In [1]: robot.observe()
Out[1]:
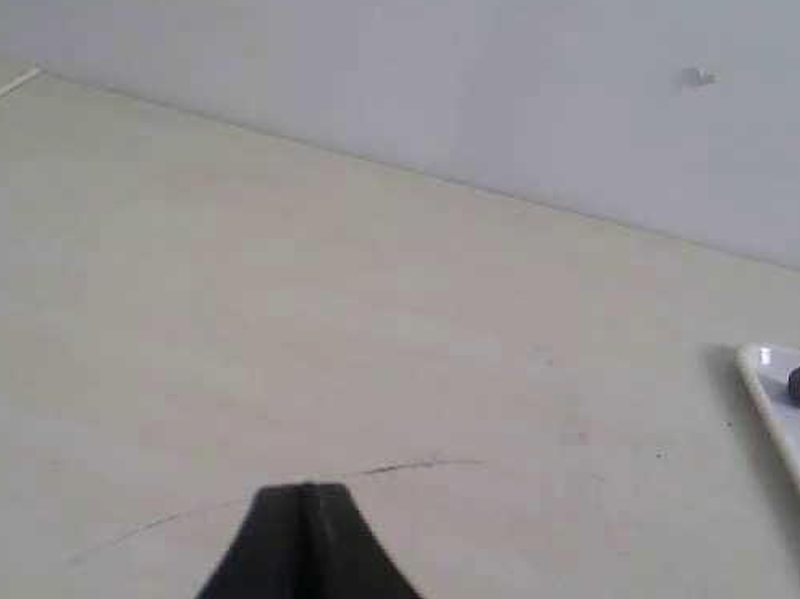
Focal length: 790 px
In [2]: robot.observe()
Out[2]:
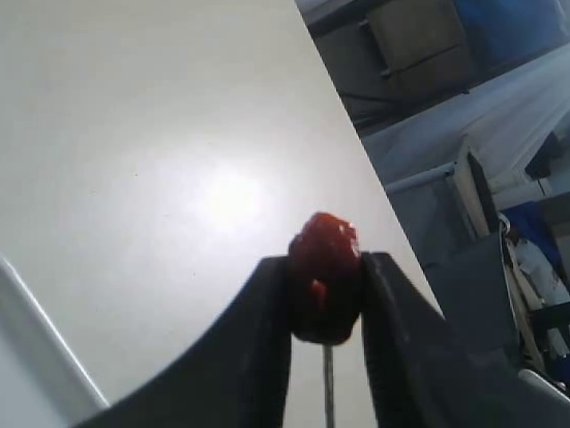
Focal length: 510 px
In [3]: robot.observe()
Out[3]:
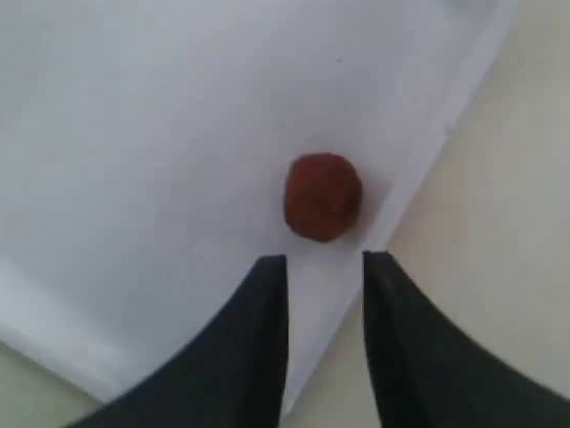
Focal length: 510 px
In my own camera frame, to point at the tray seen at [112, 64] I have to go up.
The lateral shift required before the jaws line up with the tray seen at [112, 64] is 6.9 centimetres to the left.
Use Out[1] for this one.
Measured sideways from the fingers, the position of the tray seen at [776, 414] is 27.1 centimetres to the right.
